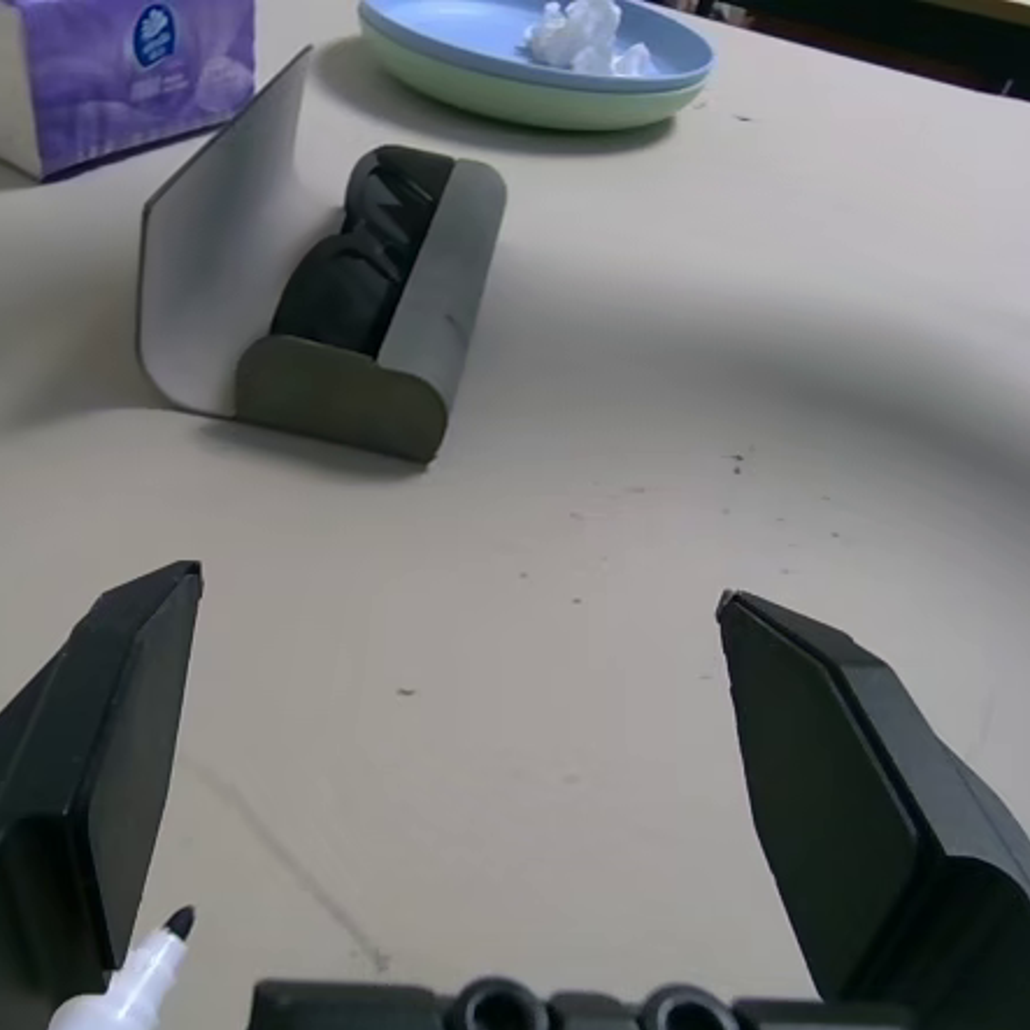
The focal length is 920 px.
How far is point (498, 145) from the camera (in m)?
0.446
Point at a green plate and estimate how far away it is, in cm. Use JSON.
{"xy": [542, 105], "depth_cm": 44.8}
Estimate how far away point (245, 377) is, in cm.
26.1
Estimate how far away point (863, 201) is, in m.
0.454
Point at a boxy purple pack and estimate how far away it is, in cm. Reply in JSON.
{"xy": [56, 87], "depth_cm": 33.3}
